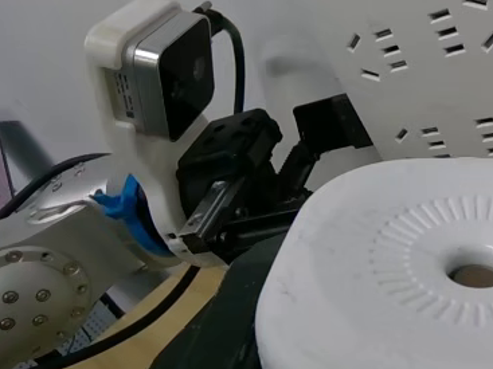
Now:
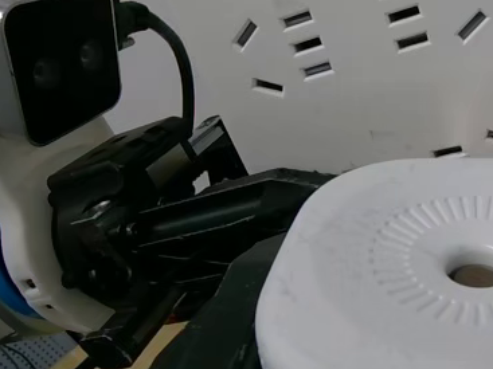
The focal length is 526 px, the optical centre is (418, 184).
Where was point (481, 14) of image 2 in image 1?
out of view
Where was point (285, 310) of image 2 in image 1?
on the gripper
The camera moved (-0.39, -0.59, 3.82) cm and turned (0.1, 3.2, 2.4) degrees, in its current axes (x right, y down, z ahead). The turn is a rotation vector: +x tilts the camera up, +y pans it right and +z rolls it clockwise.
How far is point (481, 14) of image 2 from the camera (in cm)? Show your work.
In image 1: out of view, so can't triangulate
Estimated depth ~ 13.2 cm
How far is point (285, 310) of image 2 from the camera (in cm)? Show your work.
In image 1: it moves with the camera, so can't triangulate
Estimated depth ~ 6.2 cm
